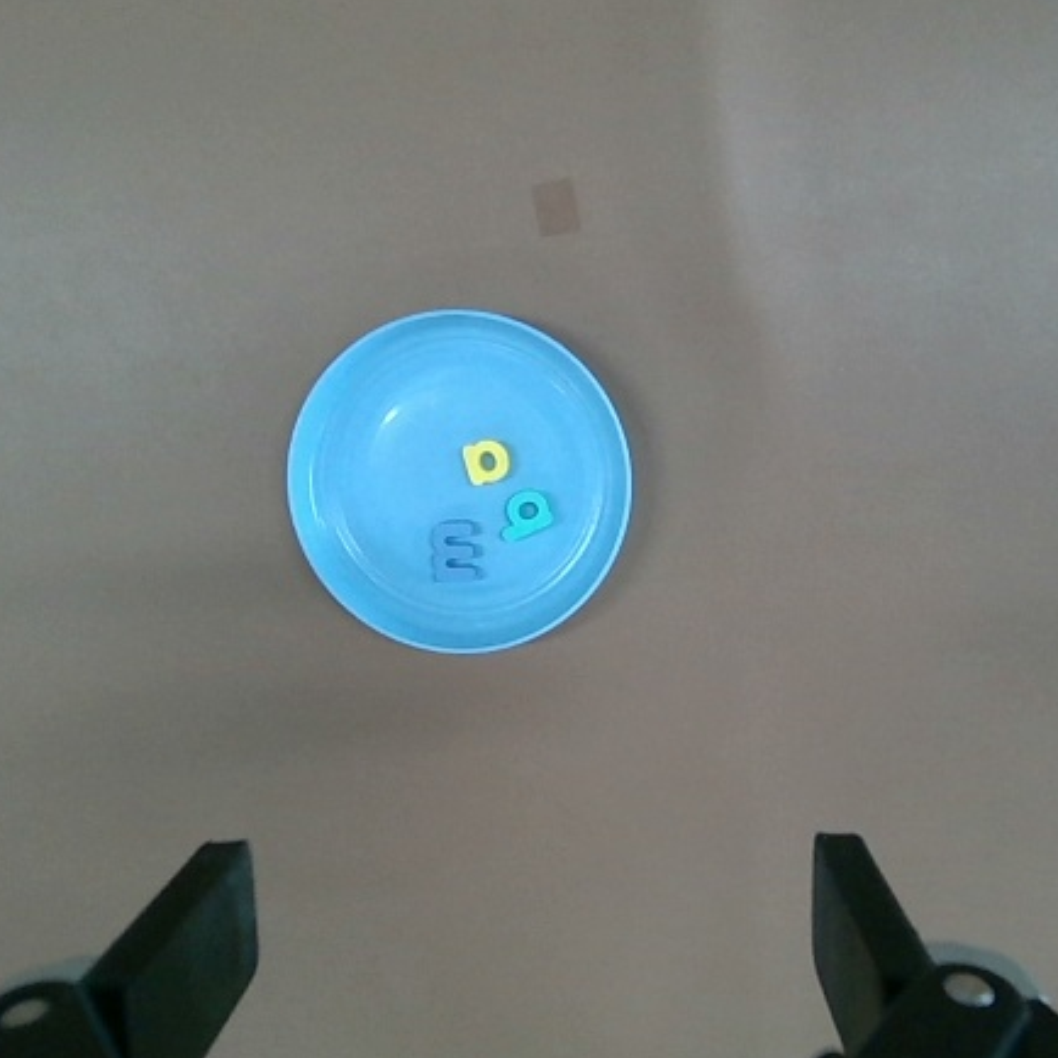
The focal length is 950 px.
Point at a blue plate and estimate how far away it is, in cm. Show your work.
Location: (457, 461)
Edges: (288, 481), (630, 481)
Size in the image = 630 - 288 = 342 px
Actual size ~ 19.6 cm
Depth = focal length * actual size / size in the image = 950 * 19.6 / 342 = 54.4 cm
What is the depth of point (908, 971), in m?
0.113
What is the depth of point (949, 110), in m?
0.529
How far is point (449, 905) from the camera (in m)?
0.604
